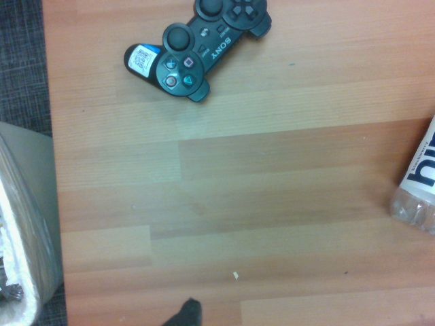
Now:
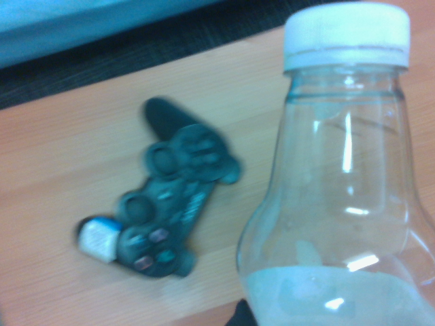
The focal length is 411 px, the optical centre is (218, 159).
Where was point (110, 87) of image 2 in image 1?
out of view
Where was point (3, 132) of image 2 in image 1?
out of view
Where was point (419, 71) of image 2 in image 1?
out of view
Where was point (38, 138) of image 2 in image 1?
out of view
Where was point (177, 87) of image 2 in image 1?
out of view
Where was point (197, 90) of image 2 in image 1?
out of view
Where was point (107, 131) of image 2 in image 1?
out of view
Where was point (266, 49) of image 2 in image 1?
out of view
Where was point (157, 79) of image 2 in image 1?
out of view
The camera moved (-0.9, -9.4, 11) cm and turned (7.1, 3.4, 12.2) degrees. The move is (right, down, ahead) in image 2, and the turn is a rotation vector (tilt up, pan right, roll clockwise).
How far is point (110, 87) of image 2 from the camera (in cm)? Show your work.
Same point in image 1: out of view, so can't triangulate
Estimated depth ≈ 35.3 cm
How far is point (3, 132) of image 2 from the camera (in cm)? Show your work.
Same point in image 1: out of view, so can't triangulate
Estimated depth ≈ 34.6 cm
